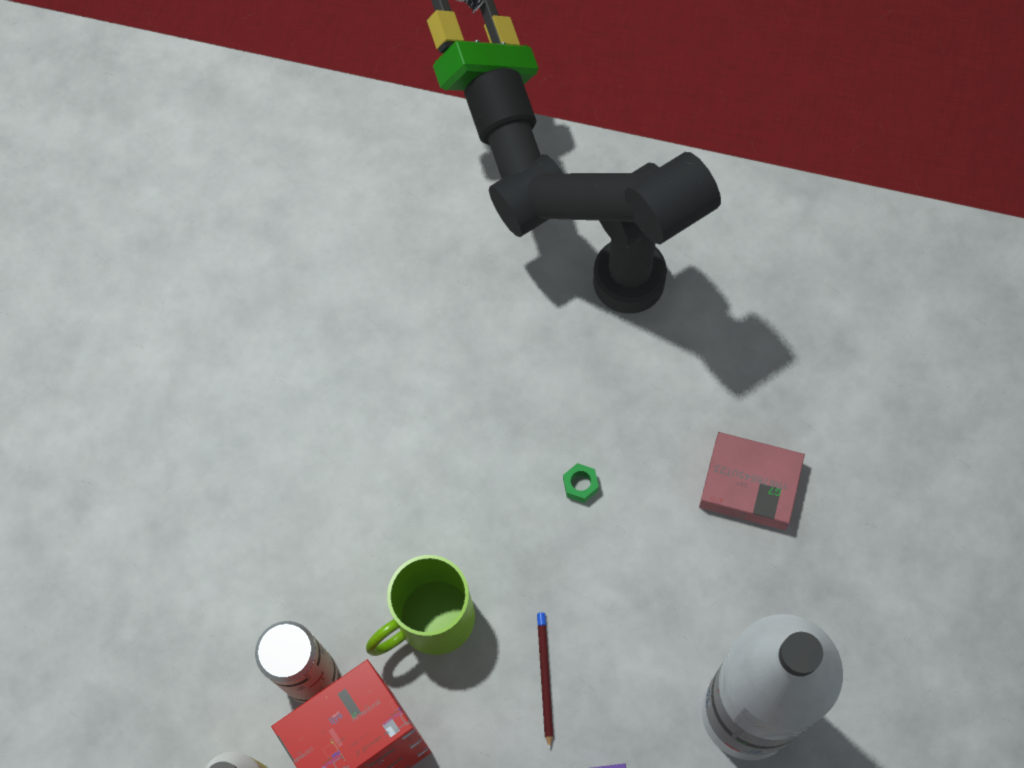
The depth of the bottle at x=771, y=687 is 1.0m.
From the lens, the nut at x=580, y=472 is about 1.4m away.
Relative to the camera, the can at x=295, y=660 sits at a depth of 1.2m.
